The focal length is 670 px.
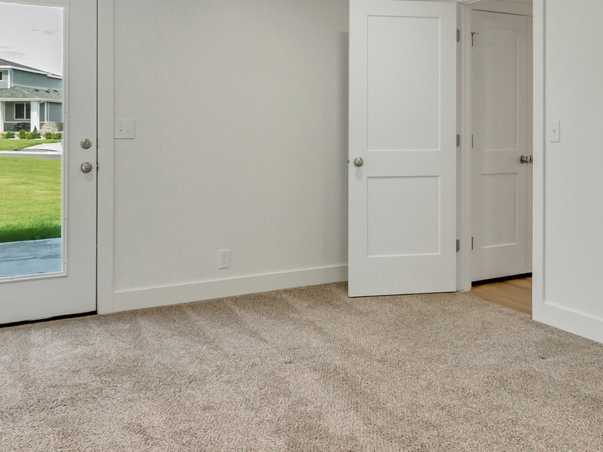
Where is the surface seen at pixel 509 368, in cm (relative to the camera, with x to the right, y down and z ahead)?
(102, 68, 328)

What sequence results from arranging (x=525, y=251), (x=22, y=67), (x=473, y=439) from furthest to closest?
(x=525, y=251) → (x=22, y=67) → (x=473, y=439)

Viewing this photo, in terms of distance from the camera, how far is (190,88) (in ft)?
14.8

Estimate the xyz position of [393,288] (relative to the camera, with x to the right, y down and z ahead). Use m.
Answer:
(0.66, 0.41, 4.70)

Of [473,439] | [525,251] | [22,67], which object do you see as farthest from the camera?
[525,251]

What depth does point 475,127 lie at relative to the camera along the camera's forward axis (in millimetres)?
4838

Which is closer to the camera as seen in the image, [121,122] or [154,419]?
[154,419]

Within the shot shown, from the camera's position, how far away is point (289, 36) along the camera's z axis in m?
4.76

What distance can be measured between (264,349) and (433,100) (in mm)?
2072

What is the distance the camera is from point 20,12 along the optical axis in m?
4.04

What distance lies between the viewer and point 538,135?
3857mm

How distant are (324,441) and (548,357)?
1.40 m

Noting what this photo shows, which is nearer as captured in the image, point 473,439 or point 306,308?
point 473,439

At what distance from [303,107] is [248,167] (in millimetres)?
610

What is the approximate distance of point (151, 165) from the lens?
14.6 feet

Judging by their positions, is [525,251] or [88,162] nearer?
[88,162]

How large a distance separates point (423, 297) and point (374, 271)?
15.0 inches

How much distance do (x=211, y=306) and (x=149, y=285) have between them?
43 cm

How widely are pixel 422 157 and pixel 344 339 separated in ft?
4.90

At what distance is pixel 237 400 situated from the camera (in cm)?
304

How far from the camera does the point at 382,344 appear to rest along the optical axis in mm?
3683

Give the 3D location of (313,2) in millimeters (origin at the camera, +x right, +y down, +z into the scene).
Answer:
(90, -1670, 4788)

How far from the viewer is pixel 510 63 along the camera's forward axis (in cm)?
493
